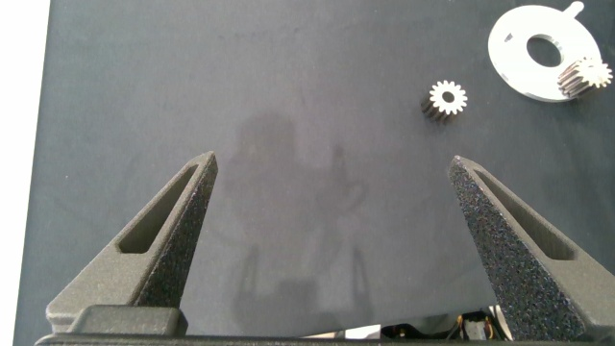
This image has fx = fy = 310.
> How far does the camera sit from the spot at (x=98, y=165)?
I'd say 332 millimetres.
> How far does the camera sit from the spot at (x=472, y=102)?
I'd say 379 millimetres.
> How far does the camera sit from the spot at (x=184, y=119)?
I'd say 352 millimetres.
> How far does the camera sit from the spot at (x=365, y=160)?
I'd say 351 millimetres.
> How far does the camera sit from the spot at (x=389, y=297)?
I'd say 311 millimetres.
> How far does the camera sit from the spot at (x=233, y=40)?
I'd say 386 millimetres.
